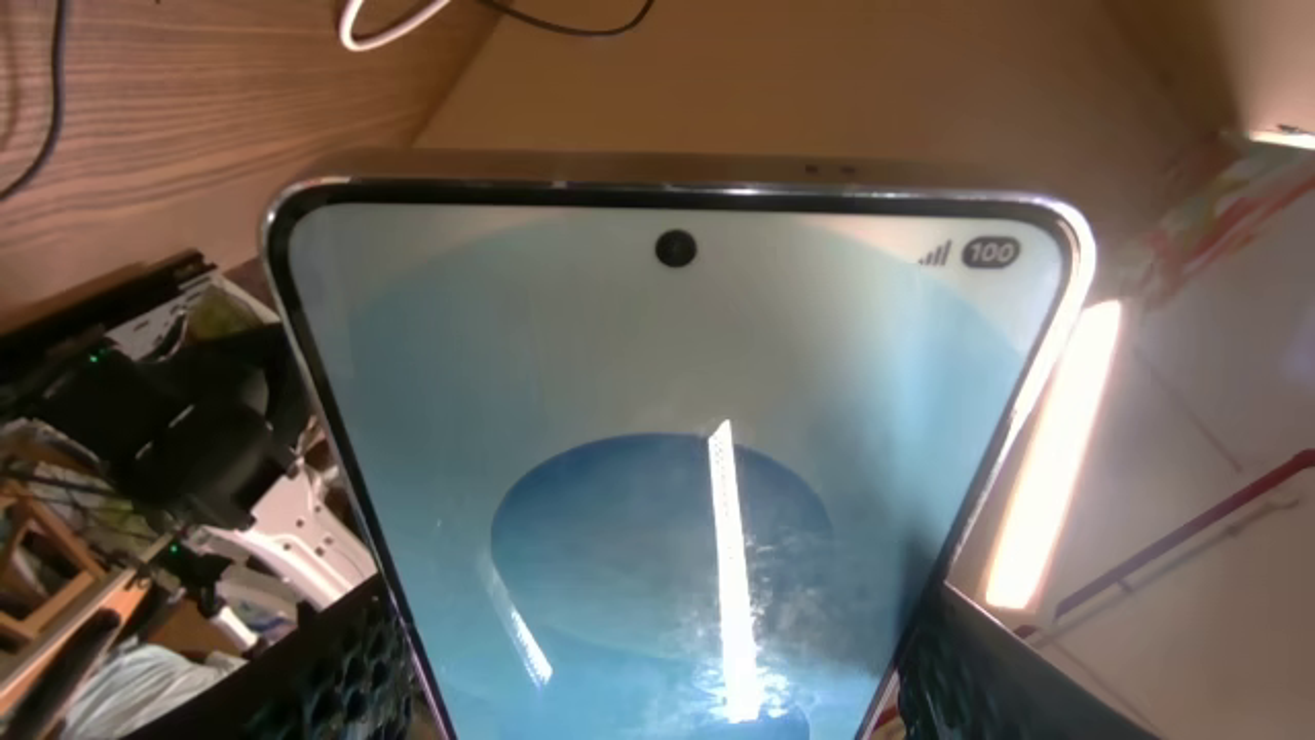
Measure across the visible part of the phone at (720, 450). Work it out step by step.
True span ≈ 7.1 cm
Edge pixels: (336, 444), (1002, 455)
Span in pixels = √((1002 − 336)² + (455 − 444)²) = 666 px
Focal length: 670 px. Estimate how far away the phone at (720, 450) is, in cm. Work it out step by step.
Distance = focal length × true span ÷ span in pixels = 670 × 7.1 ÷ 666 = 7.1 cm
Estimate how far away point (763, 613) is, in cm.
8.5
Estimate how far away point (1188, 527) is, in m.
2.700
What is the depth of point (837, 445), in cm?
7.1
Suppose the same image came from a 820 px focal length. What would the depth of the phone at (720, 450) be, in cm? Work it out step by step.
Distance = focal length × true span ÷ span in pixels = 820 × 7.1 ÷ 666 = 8.7 cm
